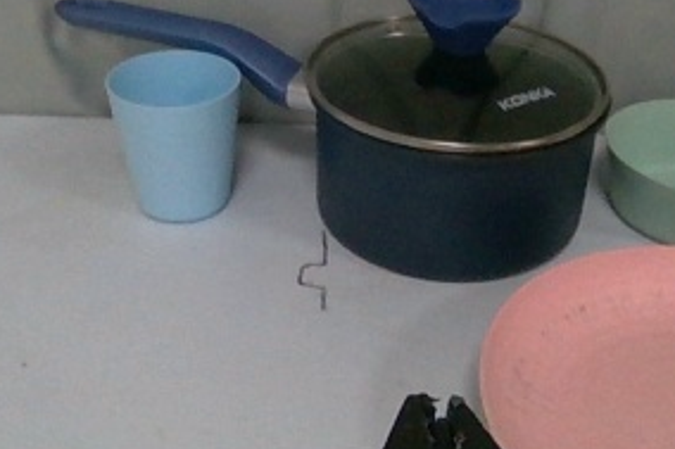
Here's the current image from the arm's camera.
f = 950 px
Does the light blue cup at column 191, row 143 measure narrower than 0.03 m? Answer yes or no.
no

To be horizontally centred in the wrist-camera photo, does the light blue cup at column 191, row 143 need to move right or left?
right

